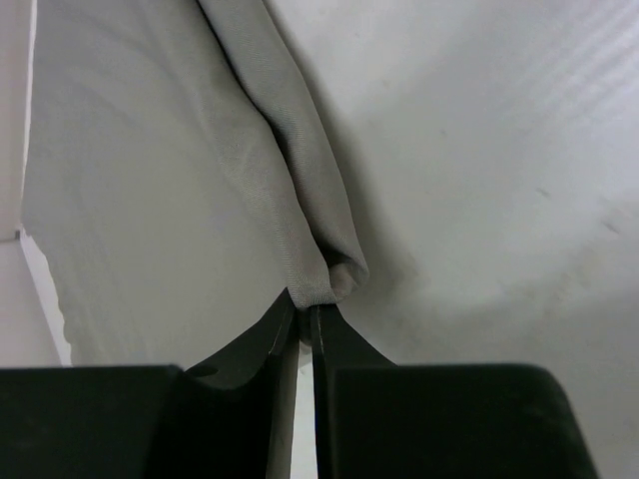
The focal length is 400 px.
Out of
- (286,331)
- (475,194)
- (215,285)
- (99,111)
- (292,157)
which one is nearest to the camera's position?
(286,331)

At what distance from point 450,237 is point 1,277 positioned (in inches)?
36.69

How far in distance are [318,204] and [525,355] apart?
0.283 feet

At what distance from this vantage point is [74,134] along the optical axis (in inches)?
14.02

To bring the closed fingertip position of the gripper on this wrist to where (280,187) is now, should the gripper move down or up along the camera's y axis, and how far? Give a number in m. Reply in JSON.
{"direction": "up", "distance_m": 0.040}

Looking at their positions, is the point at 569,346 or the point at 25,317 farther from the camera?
the point at 25,317

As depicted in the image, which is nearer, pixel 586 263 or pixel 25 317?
pixel 586 263

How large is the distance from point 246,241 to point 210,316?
2.87 inches

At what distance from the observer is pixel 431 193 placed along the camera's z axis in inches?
5.34

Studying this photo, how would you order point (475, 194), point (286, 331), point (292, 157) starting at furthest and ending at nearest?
point (292, 157)
point (475, 194)
point (286, 331)

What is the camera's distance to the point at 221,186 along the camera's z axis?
0.21m

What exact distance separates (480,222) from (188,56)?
141mm

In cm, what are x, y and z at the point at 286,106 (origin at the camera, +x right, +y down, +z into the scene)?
(-1.4, -5.3, 15.4)

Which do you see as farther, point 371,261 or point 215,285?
point 215,285

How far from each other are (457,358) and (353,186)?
75 mm

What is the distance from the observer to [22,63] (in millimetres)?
484

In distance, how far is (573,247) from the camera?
0.359ft

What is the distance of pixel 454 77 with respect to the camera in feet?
0.40

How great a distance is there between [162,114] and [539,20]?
210 mm

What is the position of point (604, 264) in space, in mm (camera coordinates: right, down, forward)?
(76, 6, 105)

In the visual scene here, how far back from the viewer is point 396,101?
138mm

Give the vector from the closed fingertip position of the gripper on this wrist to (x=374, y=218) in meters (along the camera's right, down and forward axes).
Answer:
(0.026, -0.029, 0.004)

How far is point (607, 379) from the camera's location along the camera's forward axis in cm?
11.0

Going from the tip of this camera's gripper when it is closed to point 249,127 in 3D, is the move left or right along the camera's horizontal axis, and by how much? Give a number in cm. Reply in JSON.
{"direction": "left", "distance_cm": 2.4}

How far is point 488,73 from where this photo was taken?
116 millimetres

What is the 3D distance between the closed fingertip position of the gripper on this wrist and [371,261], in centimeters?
2.9

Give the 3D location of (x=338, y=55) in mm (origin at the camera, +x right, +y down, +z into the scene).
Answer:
(7, -72, 151)
